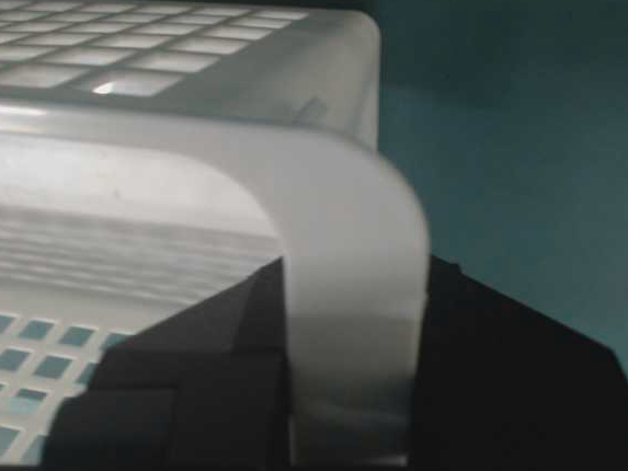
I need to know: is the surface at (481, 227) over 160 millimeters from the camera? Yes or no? yes
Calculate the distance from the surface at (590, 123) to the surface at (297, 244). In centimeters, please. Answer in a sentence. The distance of the surface at (590, 123) from the surface at (297, 244) is about 12.5 centimeters.
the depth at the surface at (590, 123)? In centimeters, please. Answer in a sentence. Looking through the camera, the surface at (590, 123) is about 18.9 centimeters away.
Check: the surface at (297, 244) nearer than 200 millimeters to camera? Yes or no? yes
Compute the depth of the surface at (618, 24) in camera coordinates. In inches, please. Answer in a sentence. The z-distance from the camera to the surface at (618, 24) is 6.9 inches.
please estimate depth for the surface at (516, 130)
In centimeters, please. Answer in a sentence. Measured from the camera, the surface at (516, 130) is 19.4 centimeters away.
